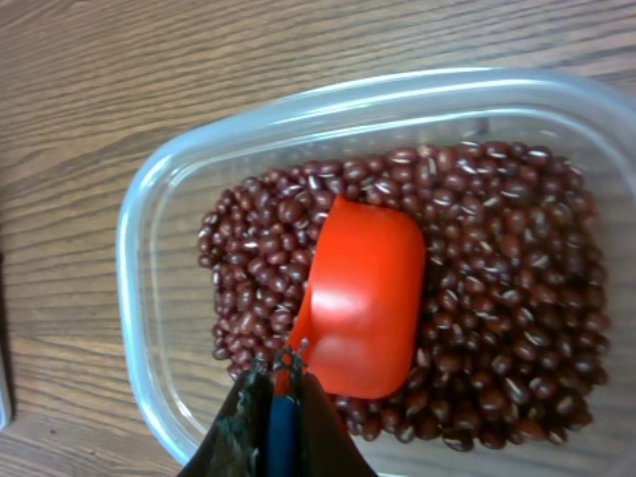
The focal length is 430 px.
Pixel (236, 198) or pixel (420, 237), which one's closer?
a) pixel (236, 198) b) pixel (420, 237)
=> b
From this vantage point, how far off is pixel (444, 70)?
a) 17 cm b) 10 cm
=> a
I'd like the distance from the camera to pixel (204, 422).
a) 43 cm b) 12 cm c) 22 cm
=> c
How far from the camera would you say pixel (36, 213) is?
a) 42 cm b) 16 cm c) 26 cm
=> c
What is the Euclidean distance between pixel (36, 213) and pixel (444, 70)?
a) 52 cm b) 25 cm
=> b
Out of pixel (278, 247) and pixel (378, 354), which is closer in?
a) pixel (378, 354) b) pixel (278, 247)
=> a
